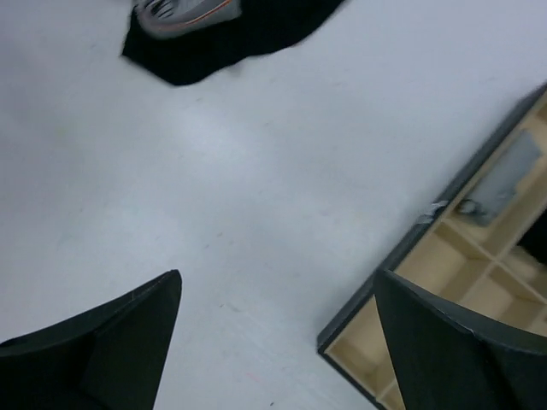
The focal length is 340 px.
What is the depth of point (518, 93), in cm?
35.8
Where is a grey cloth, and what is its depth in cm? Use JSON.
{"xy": [494, 191], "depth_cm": 31.0}
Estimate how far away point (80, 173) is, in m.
0.40
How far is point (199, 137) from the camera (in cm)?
38.7
